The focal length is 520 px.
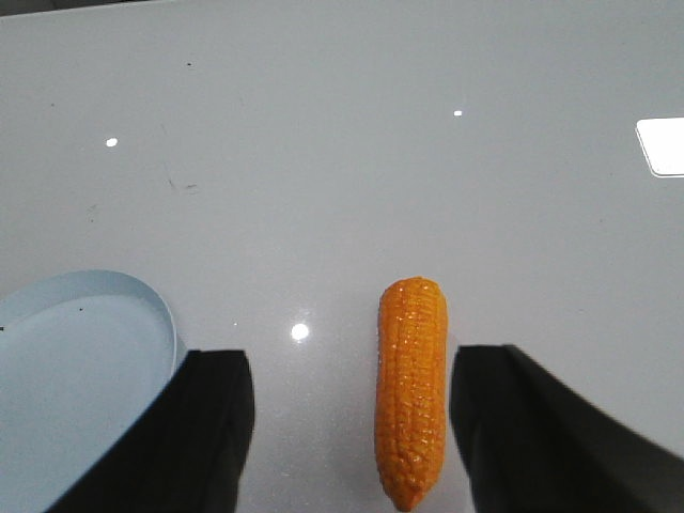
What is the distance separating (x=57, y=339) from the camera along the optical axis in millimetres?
402

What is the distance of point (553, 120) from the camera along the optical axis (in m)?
0.487

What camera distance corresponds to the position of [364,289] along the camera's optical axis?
1.295ft

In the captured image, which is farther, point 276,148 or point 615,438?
point 276,148

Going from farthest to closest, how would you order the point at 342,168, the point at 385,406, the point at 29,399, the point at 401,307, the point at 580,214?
the point at 342,168, the point at 580,214, the point at 29,399, the point at 401,307, the point at 385,406

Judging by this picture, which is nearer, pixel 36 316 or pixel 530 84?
pixel 36 316

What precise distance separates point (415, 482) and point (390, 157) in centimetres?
29.3

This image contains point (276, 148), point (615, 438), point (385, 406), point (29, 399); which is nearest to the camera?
point (615, 438)

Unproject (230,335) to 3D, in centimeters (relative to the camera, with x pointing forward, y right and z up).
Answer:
(38.4, -7.9, -6.6)

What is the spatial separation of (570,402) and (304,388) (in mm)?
279

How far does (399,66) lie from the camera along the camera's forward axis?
0.578m

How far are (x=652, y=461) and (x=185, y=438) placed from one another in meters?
0.067

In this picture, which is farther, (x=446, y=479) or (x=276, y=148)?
(x=276, y=148)

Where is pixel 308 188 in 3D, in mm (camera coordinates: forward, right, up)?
(473, -27, 50)

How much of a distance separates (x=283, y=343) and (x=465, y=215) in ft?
0.586

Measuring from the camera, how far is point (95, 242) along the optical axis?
46.6cm

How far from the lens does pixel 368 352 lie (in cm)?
36.0

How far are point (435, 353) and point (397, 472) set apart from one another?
6.9 centimetres

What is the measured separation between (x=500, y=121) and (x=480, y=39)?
0.148m

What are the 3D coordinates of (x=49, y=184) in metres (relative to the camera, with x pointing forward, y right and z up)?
(0.528, -0.288, 0.060)

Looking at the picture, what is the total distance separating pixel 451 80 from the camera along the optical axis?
549mm

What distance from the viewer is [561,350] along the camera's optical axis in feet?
1.124

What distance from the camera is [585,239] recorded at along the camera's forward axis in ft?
1.298
